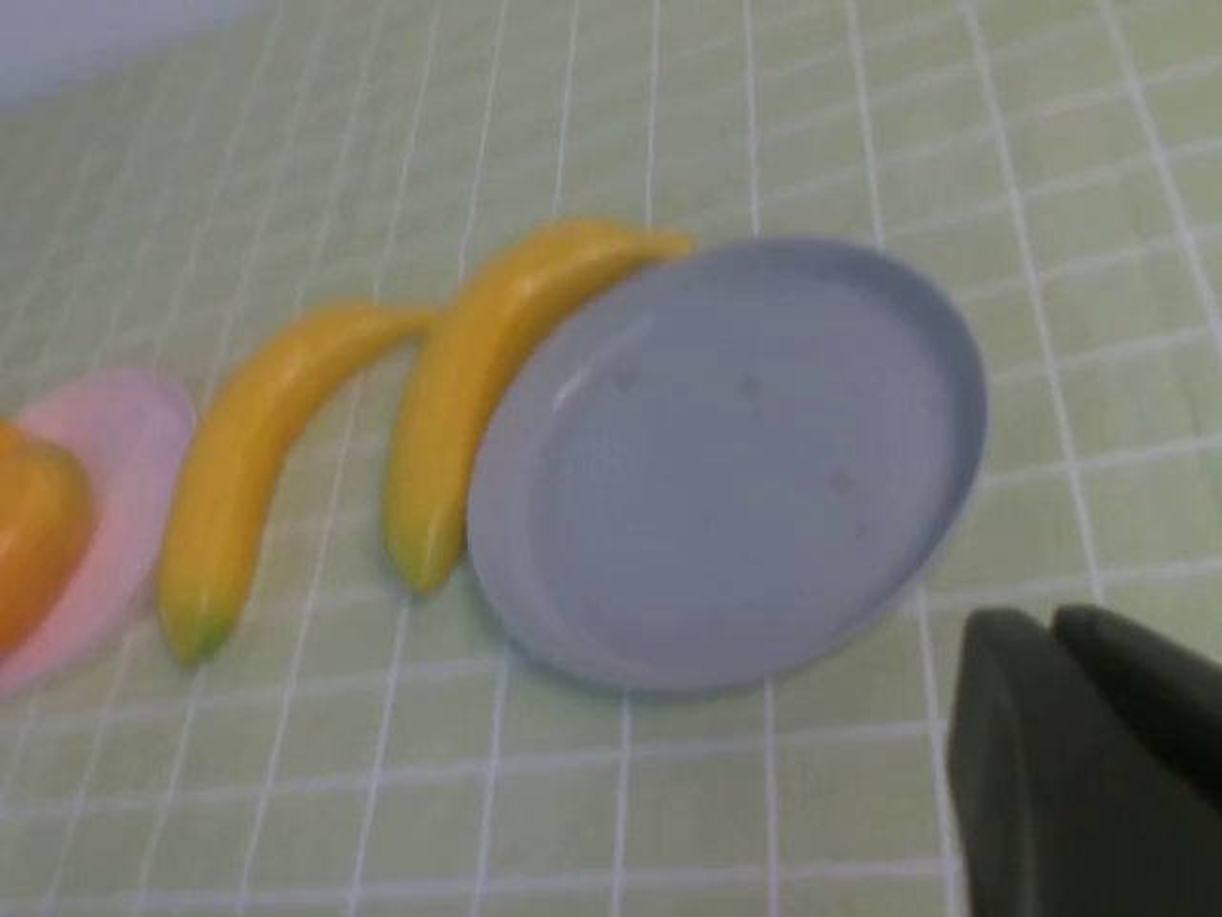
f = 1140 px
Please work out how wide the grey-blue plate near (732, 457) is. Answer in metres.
roughly 0.187 metres
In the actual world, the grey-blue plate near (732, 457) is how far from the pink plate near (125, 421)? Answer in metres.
roughly 0.308 metres
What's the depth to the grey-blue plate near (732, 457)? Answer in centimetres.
roughly 40.8 centimetres
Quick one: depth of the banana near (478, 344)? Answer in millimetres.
roughly 463 millimetres
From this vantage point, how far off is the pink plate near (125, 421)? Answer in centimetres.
roughly 55.0 centimetres
